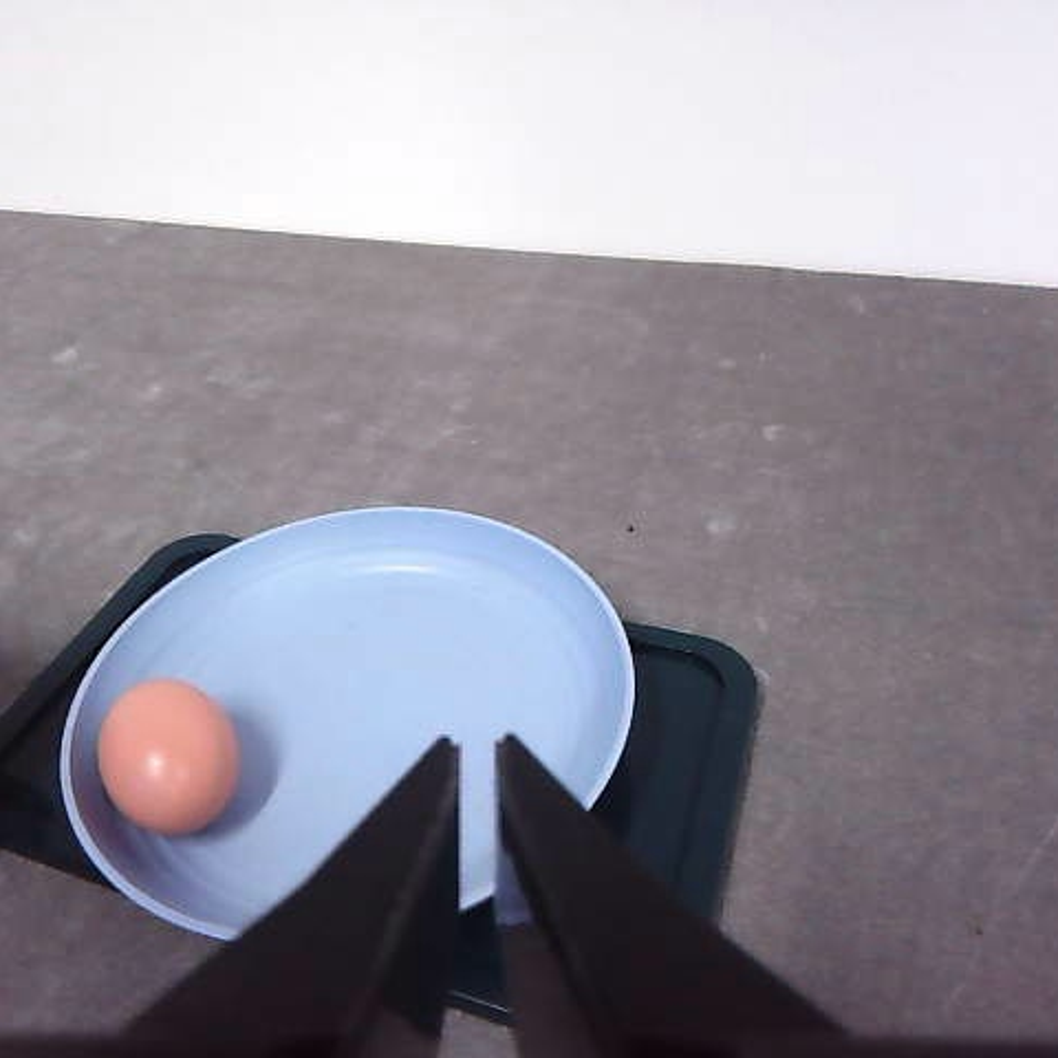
Fingers open to 0.08 m. Is the egg seen at column 168, row 743 narrow enough for them? Reply YES or NO.

YES

When the egg seen at column 168, row 743 is moved to the plate seen at column 353, row 638, does it go right or left in the photo?

right

